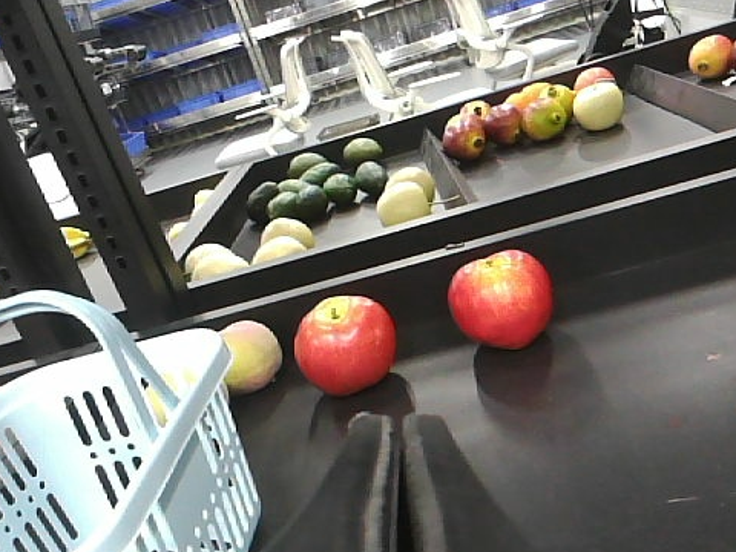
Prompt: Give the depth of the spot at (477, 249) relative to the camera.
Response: Depth: 795mm.

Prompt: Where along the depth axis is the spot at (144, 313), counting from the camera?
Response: Close to 886mm.

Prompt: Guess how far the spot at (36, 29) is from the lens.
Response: Maybe 780mm.

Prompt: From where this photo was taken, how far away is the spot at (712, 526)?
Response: The spot at (712, 526) sits about 443mm away.

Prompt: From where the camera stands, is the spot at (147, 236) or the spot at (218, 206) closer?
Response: The nearer one is the spot at (147, 236).

